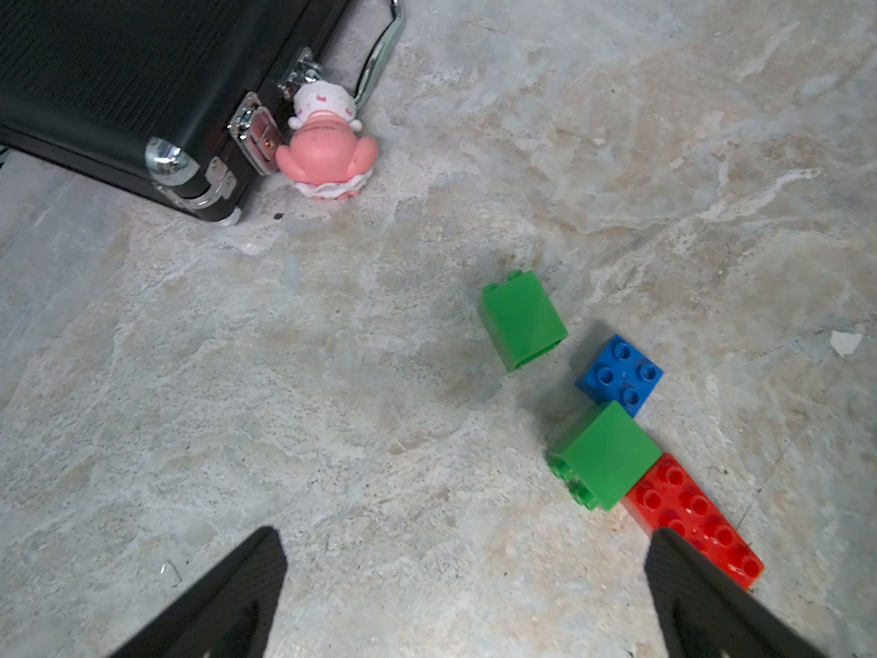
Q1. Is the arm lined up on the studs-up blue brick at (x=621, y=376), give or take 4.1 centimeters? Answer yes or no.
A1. no

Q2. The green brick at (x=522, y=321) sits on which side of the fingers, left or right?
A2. right

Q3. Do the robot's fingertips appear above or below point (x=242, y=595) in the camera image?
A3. above

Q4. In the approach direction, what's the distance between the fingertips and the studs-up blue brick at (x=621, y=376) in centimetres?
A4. 11.0 centimeters

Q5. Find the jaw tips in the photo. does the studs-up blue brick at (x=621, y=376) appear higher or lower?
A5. higher

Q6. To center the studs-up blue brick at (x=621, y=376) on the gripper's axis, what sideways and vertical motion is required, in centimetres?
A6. 8.5 centimeters to the right / 3.1 centimeters down

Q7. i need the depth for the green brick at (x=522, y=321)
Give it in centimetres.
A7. 20.2 centimeters

